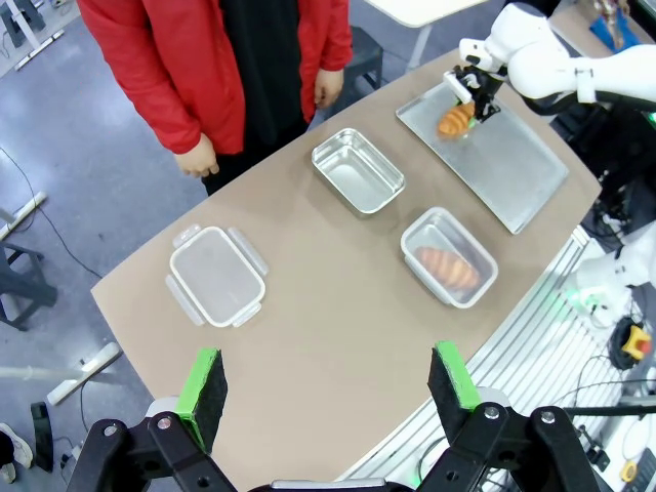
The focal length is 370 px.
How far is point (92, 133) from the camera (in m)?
1.772
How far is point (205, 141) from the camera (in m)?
0.676
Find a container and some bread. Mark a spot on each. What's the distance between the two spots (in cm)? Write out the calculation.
Container: pixel (354, 168), depth ≈ 79.9 cm
Bread: pixel (445, 265), depth ≈ 70.4 cm
Difference in the image plane ≈ 27.2 cm
Depth difference = 79.9 - 70.4 = 9.5 cm
Distance = √(difference in the image plane² + depth difference²) = √(27.2² + 9.5²) = 28.8 cm
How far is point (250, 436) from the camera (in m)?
0.617
